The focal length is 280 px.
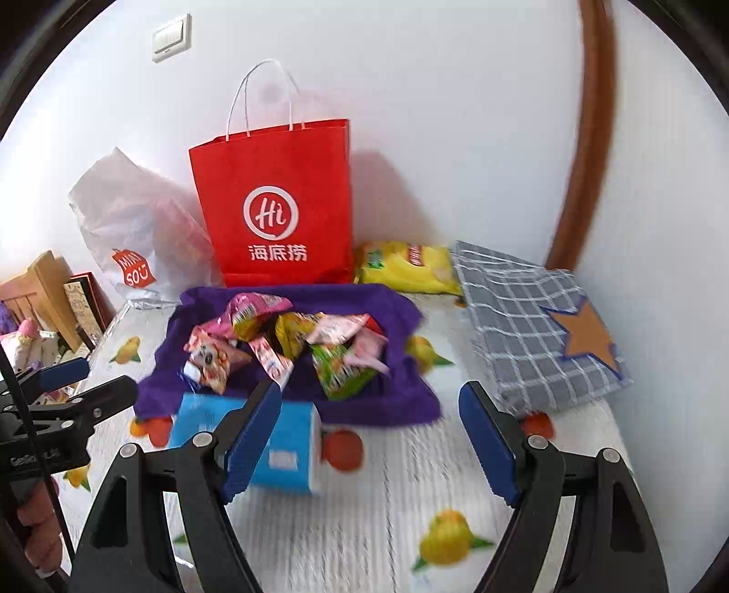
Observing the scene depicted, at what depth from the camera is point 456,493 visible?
0.235m

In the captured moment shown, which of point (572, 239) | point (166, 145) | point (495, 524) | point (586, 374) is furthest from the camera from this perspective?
point (572, 239)

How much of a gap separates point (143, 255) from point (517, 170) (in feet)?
2.240

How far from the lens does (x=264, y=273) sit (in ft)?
1.402

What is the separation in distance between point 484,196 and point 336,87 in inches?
13.16

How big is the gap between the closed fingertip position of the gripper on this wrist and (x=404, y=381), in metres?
0.186

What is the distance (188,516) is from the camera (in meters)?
0.040

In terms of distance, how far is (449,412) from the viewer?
30.8 cm

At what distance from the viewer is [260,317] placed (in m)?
0.356

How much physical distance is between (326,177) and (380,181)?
0.165m

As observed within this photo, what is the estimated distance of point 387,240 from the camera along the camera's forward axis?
0.532 m

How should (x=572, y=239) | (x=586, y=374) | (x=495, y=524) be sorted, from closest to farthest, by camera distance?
(x=495, y=524) → (x=586, y=374) → (x=572, y=239)

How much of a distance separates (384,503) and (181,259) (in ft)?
1.495

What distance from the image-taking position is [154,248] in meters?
0.337

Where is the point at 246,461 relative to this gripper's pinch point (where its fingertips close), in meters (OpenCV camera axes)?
(-0.041, 0.011, -0.056)

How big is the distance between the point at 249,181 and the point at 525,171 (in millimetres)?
487

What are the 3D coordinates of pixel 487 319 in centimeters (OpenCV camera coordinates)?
(16.2, 1.3, 36.7)

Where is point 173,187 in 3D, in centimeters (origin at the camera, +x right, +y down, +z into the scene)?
(-39.0, -24.3, 41.3)

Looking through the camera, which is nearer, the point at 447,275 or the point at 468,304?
the point at 468,304

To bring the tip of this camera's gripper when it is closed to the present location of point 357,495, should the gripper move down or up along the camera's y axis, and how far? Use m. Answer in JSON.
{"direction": "down", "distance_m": 0.149}

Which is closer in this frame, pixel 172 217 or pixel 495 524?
pixel 495 524

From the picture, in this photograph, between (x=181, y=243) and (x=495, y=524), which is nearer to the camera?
(x=495, y=524)

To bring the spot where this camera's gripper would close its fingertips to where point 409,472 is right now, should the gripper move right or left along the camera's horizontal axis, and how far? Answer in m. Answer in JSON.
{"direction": "right", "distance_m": 0.039}

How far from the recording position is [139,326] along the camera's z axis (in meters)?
0.393

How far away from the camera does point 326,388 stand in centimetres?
31.6

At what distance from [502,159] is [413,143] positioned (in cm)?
17.4

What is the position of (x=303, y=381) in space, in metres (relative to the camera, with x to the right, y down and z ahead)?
(-0.084, 0.088, 0.336)
